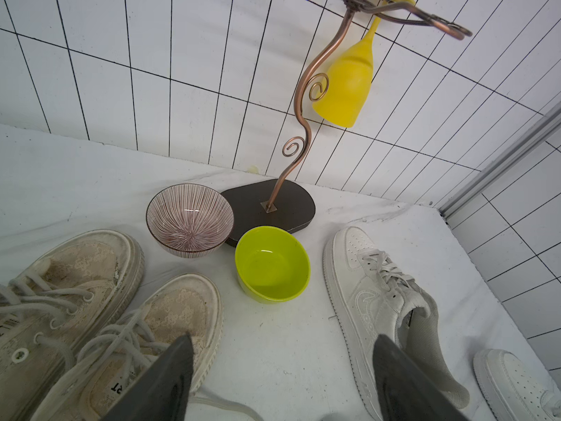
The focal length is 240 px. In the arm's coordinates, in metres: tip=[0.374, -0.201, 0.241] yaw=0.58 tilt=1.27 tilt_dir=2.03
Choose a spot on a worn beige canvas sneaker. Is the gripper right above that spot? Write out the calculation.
Worn beige canvas sneaker: pixel (162, 327)
Where the gripper would land: (198, 414)
Offset right in the image ≈ -0.055 m
Offset up in the image ≈ 0.058 m
Image right, in the arm's axes = (cos(yaw), sin(yaw)) = (cos(0.58), sin(0.58)) = (0.836, 0.548)
Image up, in the arm's axes = (-sin(yaw), cos(yaw)) = (-0.548, 0.836)
Move = offset right × image right + offset up × image up = -0.055 × (0.836, 0.548) + 0.058 × (-0.548, 0.836) = (-0.078, 0.018) m
Target = tip + move = (0.374, -0.201) + (-0.078, 0.018) = (0.296, -0.183) m
Distance to move = √((-0.078)² + 0.018²) = 0.080 m
Lined up (within 0.02 m)? 0.080 ≥ 0.02, so no
